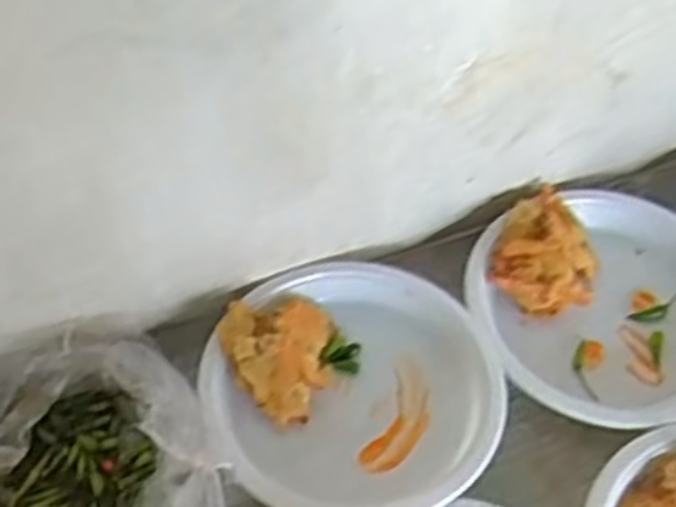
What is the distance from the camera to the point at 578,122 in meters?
0.779

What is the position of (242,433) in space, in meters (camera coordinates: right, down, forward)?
(-0.066, 0.123, 0.670)

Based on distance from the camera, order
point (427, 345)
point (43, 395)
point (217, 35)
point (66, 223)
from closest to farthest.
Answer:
point (217, 35) → point (66, 223) → point (43, 395) → point (427, 345)

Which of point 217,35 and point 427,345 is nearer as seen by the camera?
point 217,35

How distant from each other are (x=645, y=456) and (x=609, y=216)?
0.736 ft

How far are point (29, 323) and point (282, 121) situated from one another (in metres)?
0.216

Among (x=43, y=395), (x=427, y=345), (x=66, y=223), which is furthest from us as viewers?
(x=427, y=345)

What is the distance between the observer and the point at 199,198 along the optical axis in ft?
2.056

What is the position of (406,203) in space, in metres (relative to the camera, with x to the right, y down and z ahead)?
(0.051, -0.037, 0.748)

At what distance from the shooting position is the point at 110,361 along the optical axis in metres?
0.659

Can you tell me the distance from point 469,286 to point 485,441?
0.133 metres

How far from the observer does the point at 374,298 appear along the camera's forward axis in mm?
752

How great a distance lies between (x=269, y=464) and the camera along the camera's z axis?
66.4 centimetres

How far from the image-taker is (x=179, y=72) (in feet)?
1.757

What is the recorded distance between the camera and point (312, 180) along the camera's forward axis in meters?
0.666

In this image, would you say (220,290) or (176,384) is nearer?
(176,384)

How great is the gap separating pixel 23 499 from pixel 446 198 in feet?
1.237

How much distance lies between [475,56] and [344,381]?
0.242 m

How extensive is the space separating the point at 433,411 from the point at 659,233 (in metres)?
0.258

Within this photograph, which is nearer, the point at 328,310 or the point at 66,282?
the point at 66,282

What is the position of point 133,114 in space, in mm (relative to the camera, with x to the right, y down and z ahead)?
(-112, -76, 543)

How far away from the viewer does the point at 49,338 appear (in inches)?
26.24

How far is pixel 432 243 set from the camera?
816mm
